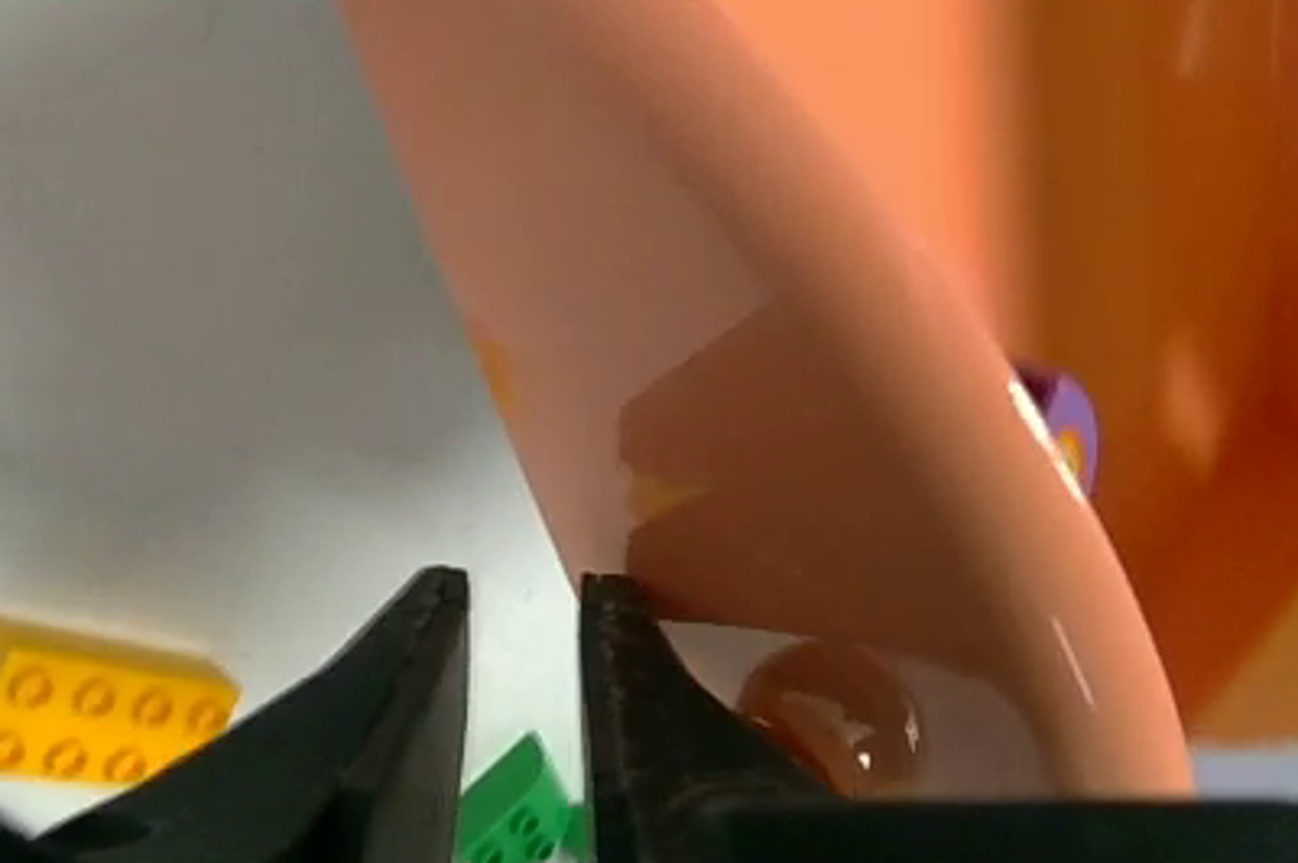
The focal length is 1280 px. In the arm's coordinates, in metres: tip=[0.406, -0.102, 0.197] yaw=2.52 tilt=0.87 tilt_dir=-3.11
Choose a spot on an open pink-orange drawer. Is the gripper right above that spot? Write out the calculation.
Open pink-orange drawer: pixel (660, 316)
Where the gripper would land: (523, 600)
Error right in the image ≈ -0.009 m (measured in the arm's xy plane; from this camera angle, the point appears right of the landing spot)
Error up in the image ≈ 0.042 m
Image right, in the arm's axes = (cos(yaw), sin(yaw)) = (cos(2.52), sin(2.52)) = (-0.813, 0.582)
Image up, in the arm's axes = (-sin(yaw), cos(yaw)) = (-0.582, -0.813)
Move = error right × image right + error up × image up = -0.009 × (-0.813, 0.582) + 0.042 × (-0.582, -0.813) = (-0.017, -0.039) m
Goal = tip + move = (0.406, -0.102) + (-0.017, -0.039) = (0.389, -0.141) m
Length of the move = √((-0.017)² + (-0.039)²) = 0.043 m
Lined up (within 0.02 m)? 0.043 ≥ 0.02, so no
